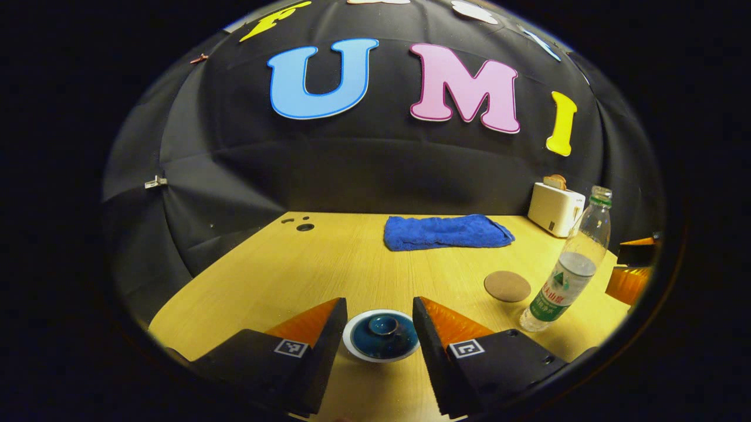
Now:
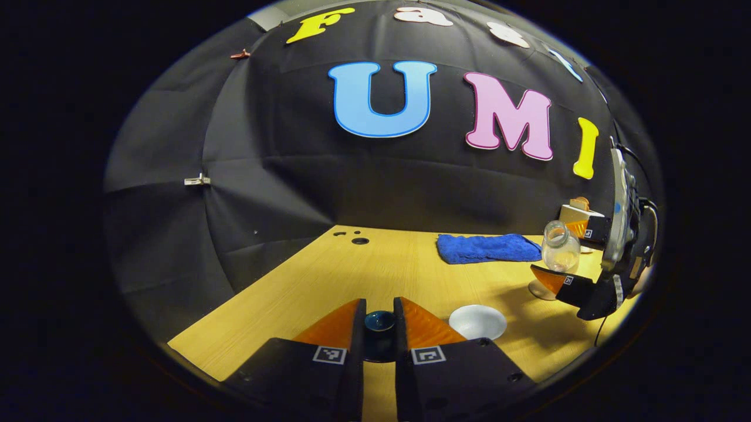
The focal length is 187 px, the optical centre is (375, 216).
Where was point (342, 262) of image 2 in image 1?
[280, 250]
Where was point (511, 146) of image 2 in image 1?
[467, 118]
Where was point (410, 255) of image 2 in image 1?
[352, 241]
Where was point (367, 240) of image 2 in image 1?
[312, 226]
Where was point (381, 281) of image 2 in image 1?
[310, 271]
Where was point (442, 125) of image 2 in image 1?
[384, 100]
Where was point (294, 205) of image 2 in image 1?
[244, 196]
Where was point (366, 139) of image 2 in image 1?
[301, 121]
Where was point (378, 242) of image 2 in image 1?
[322, 228]
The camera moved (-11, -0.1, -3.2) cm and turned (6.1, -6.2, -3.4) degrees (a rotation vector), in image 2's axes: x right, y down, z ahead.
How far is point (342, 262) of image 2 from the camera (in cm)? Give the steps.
Same point in image 1: (280, 250)
Lens distortion: too large to triangulate
Depth by eye: about 44.2 cm
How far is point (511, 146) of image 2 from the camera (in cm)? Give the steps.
Same point in image 1: (467, 118)
Lens distortion: too large to triangulate
Depth by eye: about 43.2 cm
